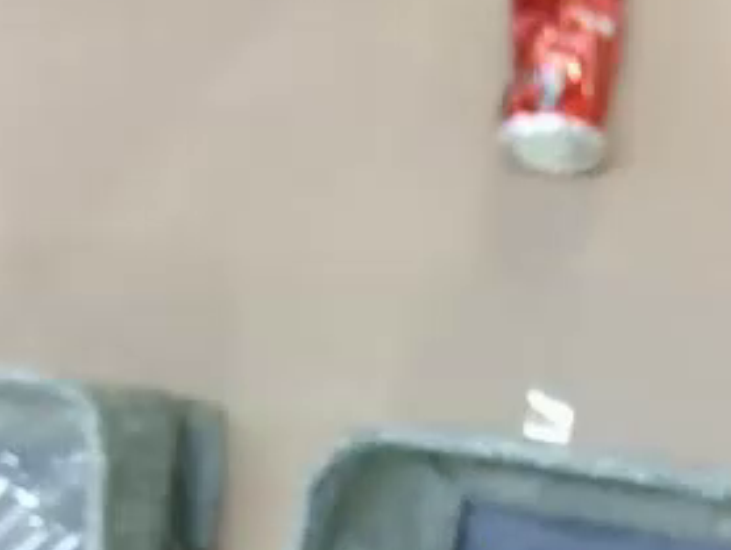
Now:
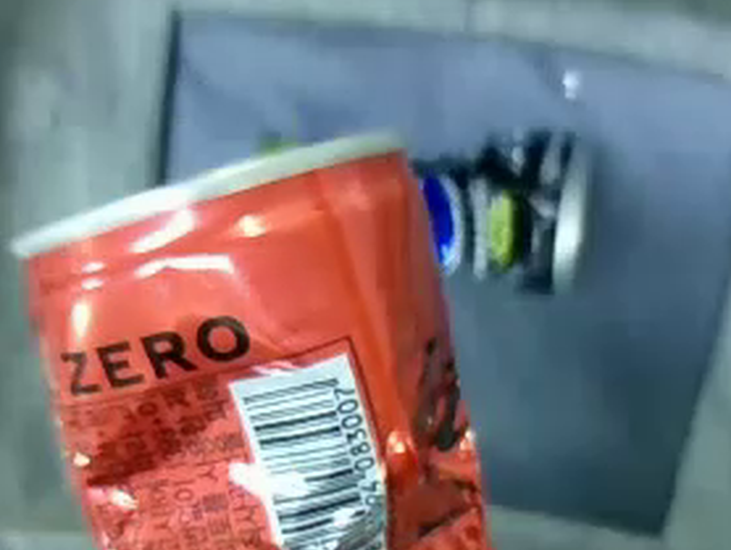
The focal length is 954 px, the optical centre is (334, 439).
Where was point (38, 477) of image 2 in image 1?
out of view
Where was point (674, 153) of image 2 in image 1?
out of view
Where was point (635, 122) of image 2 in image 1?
out of view
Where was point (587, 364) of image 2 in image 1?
out of view
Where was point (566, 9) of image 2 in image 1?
out of view
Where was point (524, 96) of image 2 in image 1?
out of view
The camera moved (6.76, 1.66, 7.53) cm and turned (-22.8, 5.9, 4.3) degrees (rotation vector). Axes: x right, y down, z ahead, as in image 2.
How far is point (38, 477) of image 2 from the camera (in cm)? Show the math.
In image 1: out of view, so can't triangulate
Depth by eye ≈ 35.5 cm
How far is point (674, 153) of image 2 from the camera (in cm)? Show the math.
In image 1: out of view, so can't triangulate
Depth by eye ≈ 29.5 cm
